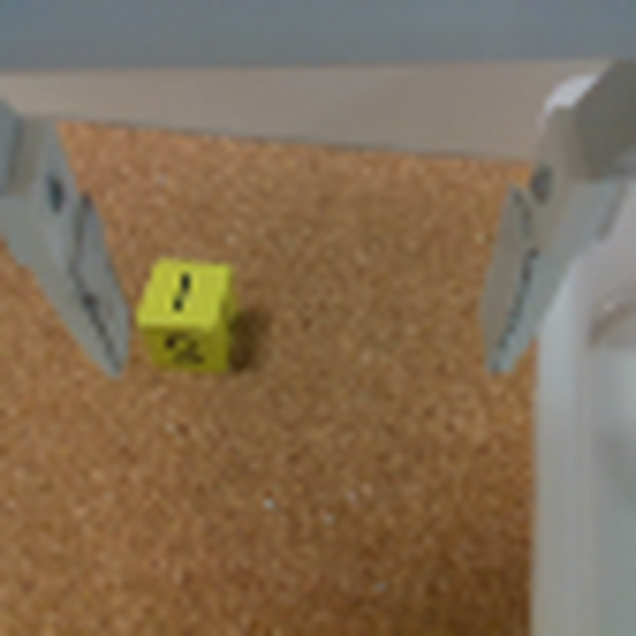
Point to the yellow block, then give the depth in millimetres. (185, 314), 334 mm
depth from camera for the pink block Not found
